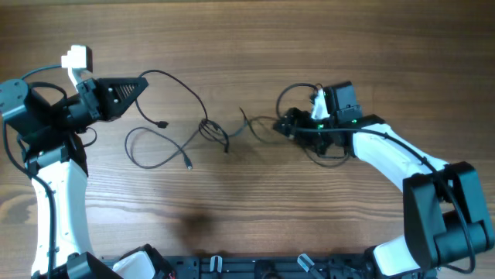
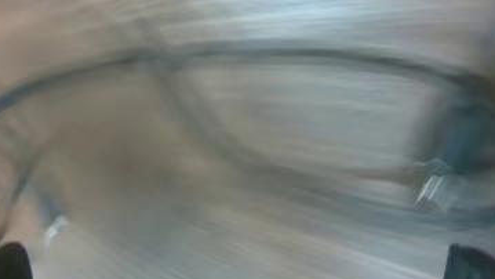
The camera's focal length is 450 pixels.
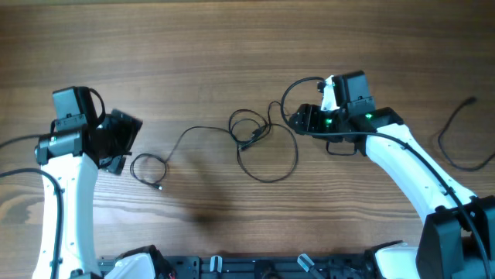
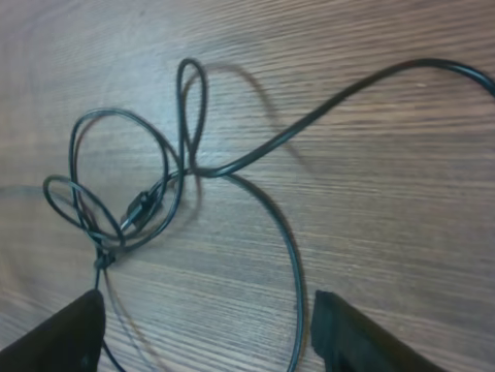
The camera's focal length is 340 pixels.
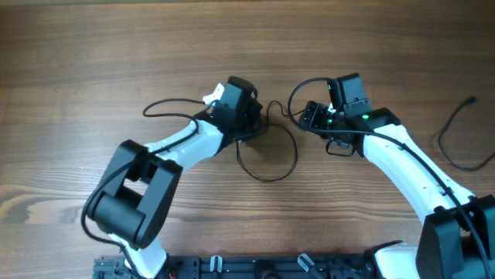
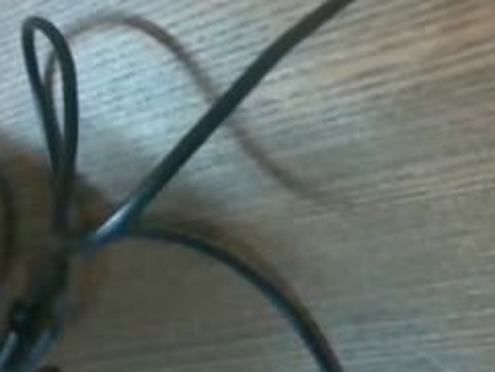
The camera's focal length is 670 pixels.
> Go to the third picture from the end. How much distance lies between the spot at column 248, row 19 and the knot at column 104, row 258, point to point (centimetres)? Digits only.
19.2
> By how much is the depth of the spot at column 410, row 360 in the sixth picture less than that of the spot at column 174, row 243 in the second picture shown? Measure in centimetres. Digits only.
4.8
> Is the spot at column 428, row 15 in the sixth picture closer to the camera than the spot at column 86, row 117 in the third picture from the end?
yes
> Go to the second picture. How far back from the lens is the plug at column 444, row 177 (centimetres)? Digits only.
11.7
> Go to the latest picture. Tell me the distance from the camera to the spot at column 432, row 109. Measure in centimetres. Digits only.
15.8
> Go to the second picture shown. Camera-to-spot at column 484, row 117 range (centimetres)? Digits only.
10.6
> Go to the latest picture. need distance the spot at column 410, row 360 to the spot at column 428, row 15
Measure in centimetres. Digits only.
8.9
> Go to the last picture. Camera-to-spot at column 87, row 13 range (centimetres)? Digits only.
20.4
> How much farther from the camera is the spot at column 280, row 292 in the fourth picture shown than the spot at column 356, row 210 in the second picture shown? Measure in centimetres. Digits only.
4.8
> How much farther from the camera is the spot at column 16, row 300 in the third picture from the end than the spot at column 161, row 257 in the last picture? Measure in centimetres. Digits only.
10.1
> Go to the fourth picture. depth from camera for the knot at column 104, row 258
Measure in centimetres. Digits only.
24.5
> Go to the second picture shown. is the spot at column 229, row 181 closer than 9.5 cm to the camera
no
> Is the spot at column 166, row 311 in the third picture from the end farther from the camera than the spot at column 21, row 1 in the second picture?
no
